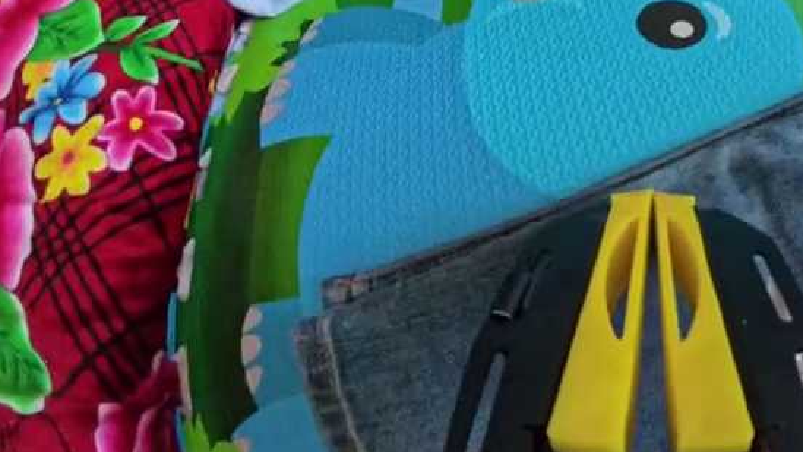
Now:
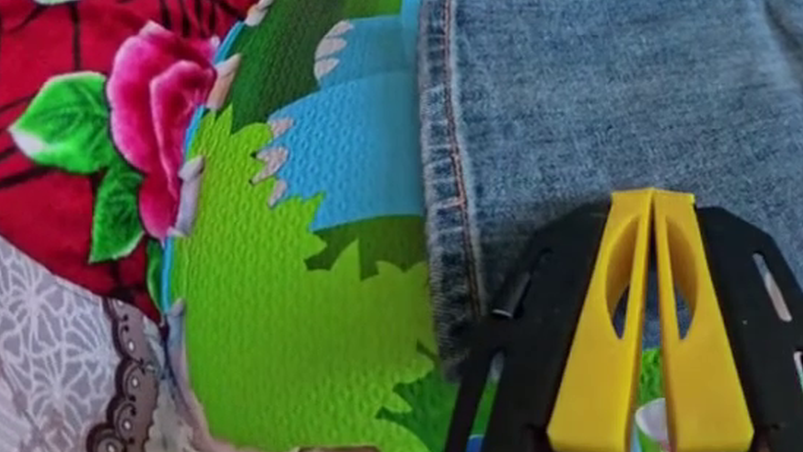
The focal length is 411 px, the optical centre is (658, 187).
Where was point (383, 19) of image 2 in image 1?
[286, 305]
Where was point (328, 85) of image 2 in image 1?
[263, 403]
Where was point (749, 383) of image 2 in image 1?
on the gripper
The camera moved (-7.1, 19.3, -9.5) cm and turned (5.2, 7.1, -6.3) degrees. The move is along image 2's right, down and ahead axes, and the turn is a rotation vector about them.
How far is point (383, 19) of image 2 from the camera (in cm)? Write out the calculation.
Same point in image 1: (286, 305)
Lens distortion: too large to triangulate
Estimated depth ≈ 25.7 cm
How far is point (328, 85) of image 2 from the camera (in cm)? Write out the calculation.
Same point in image 1: (263, 403)
Lens distortion: too large to triangulate
Estimated depth ≈ 21.9 cm
